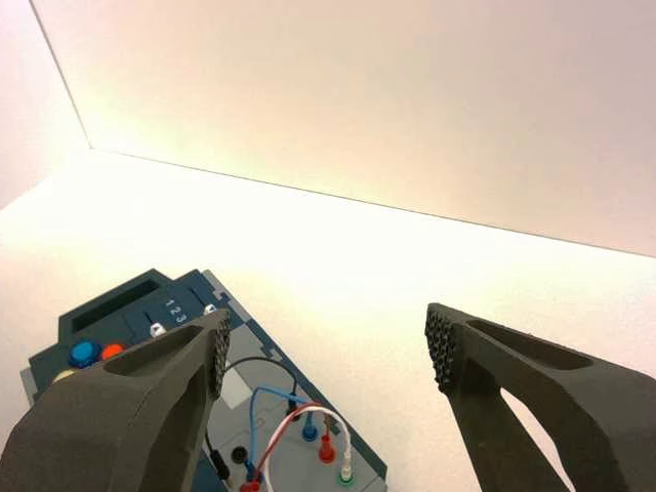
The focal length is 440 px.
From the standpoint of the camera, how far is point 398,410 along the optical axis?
463 millimetres

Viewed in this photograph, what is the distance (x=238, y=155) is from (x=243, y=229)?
15.6cm

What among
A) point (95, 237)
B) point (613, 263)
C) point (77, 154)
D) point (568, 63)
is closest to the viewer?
point (568, 63)

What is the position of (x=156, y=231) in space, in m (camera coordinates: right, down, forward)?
(-0.282, -0.025, 0.698)

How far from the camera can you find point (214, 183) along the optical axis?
796 mm

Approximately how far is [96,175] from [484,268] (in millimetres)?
731

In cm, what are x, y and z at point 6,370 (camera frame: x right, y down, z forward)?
(-39.6, 15.4, 50.7)

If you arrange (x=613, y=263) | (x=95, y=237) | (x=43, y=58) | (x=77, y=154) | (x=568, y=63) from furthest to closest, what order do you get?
(x=77, y=154)
(x=43, y=58)
(x=95, y=237)
(x=613, y=263)
(x=568, y=63)

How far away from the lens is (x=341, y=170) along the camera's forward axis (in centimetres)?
70.9

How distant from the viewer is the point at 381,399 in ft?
1.551

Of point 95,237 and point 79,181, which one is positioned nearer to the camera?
point 95,237

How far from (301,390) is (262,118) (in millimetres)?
464

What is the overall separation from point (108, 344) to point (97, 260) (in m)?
0.270

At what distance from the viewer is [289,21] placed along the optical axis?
1.912 ft

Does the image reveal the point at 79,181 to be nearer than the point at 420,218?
No

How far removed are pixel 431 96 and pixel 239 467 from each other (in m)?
0.488

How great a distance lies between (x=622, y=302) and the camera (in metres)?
0.562

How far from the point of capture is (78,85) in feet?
2.657

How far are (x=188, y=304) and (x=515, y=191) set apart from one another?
0.463m

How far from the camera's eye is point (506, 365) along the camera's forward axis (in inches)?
3.30

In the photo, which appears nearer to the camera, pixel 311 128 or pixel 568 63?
pixel 568 63

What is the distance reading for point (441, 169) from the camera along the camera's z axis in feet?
2.114

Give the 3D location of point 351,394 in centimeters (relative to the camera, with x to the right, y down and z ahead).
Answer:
(2.5, 16.2, 47.8)
